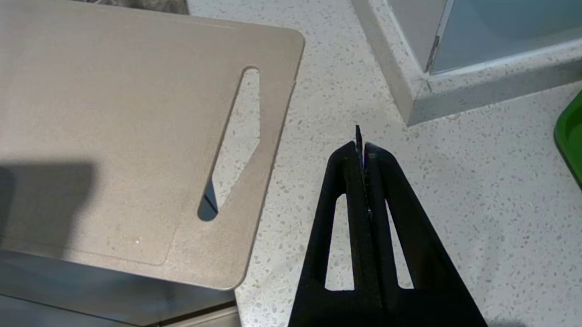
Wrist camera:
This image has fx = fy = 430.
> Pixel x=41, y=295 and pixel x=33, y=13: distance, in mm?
486 millimetres
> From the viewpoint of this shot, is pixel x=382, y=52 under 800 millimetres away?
yes
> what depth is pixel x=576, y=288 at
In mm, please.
312 millimetres
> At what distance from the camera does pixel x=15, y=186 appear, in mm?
396 millimetres
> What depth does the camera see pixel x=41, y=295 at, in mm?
743 millimetres
